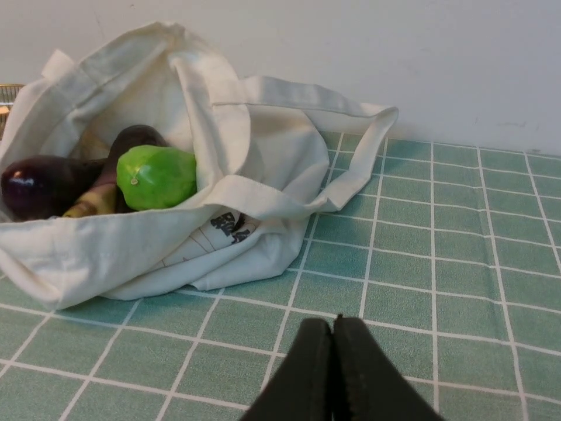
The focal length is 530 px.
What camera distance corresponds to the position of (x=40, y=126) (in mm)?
406

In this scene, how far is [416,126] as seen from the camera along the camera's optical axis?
21.86 inches

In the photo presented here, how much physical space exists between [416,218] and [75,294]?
0.274 m

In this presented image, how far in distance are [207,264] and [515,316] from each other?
21.4 centimetres

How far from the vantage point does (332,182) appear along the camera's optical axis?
1.502 feet

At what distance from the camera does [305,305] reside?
1.174 ft

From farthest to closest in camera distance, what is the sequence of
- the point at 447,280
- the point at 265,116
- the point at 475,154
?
the point at 475,154 → the point at 265,116 → the point at 447,280

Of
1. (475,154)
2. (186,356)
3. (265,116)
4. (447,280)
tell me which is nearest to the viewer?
(186,356)

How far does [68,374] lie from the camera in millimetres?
305

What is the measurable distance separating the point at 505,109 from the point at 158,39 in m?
0.340

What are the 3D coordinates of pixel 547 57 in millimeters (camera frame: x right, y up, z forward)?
(250, 144, 489)

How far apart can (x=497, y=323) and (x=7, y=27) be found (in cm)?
54.1

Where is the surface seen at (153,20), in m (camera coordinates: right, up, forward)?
(-0.123, 0.186, 0.528)

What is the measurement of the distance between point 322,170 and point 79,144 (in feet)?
0.663

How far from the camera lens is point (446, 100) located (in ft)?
1.745

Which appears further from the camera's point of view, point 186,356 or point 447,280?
point 447,280

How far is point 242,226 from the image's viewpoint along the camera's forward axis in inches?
14.63

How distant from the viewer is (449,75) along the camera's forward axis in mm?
516

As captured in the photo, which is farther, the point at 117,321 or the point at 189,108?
the point at 189,108

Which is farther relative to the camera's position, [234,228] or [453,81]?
[453,81]

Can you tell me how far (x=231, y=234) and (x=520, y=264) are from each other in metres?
0.226

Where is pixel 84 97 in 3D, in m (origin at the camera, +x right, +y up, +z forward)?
(-0.155, 0.089, 0.428)

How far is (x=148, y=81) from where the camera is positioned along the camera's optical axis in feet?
1.478
